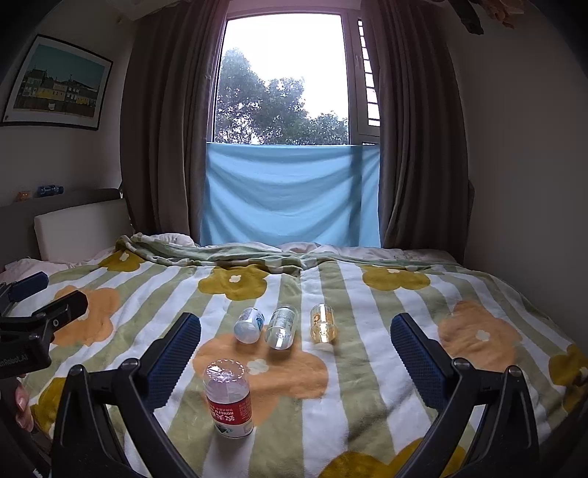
the striped flower blanket at column 368, row 368 depth estimate (inches): 14.8
the surface at column 270, row 199 depth estimate (inches): 48.9
the blue cloth at column 290, row 195 depth estimate (inches): 48.8
the surface at column 316, row 286 depth estimate (inches): 27.2
